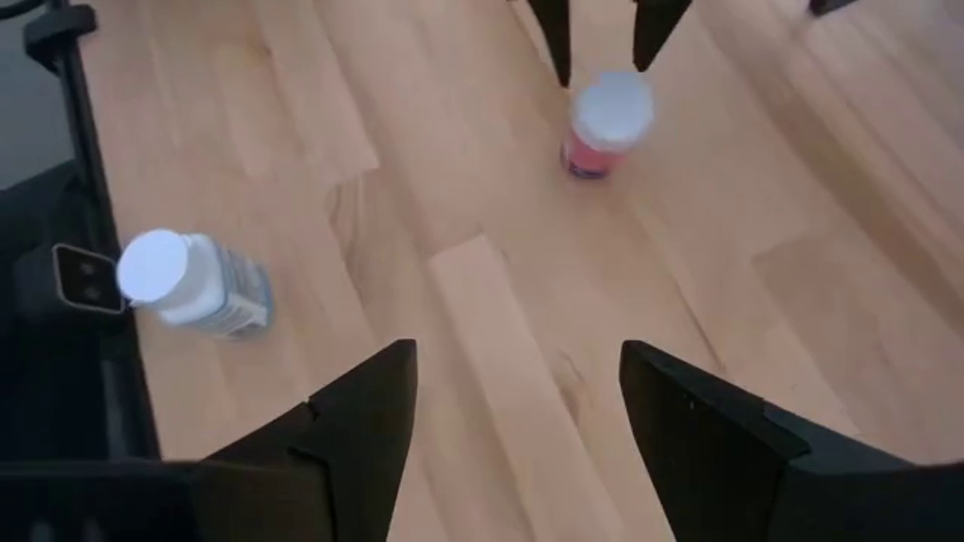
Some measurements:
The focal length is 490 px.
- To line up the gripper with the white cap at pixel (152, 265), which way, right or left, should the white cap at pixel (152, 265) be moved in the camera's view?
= right
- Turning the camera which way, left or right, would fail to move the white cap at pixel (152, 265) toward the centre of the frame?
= right
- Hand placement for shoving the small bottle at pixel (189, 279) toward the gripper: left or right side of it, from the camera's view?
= left
